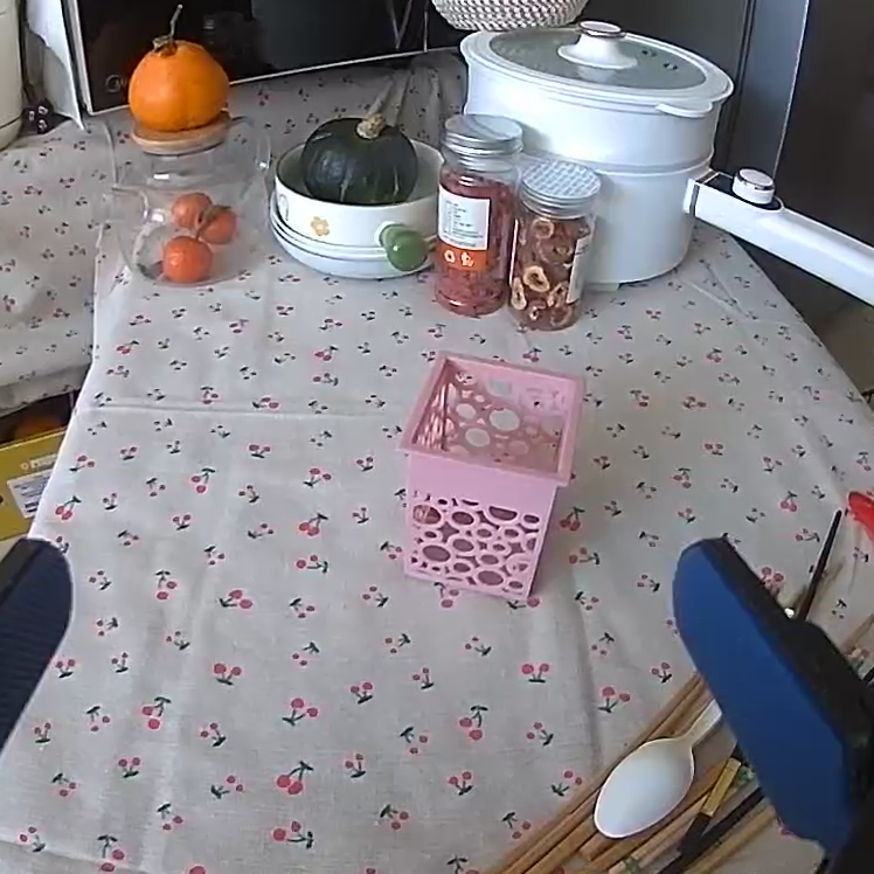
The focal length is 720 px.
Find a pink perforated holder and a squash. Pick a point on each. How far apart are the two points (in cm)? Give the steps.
Pink perforated holder: pixel (462, 517), depth ≈ 33.1 cm
Squash: pixel (358, 164), depth ≈ 57.0 cm
Gap in the image plane ≈ 23.3 cm
Depth gap = 57.0 - 33.1 = 23.9 cm
Straight-line distance = √(gap in the image plane² + depth gap²) = √(23.3² + 23.9²) = 33.4 cm
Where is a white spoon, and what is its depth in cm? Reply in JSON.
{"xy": [650, 781], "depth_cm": 24.8}
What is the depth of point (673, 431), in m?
0.456
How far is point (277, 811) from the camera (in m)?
0.263
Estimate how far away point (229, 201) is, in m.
0.621
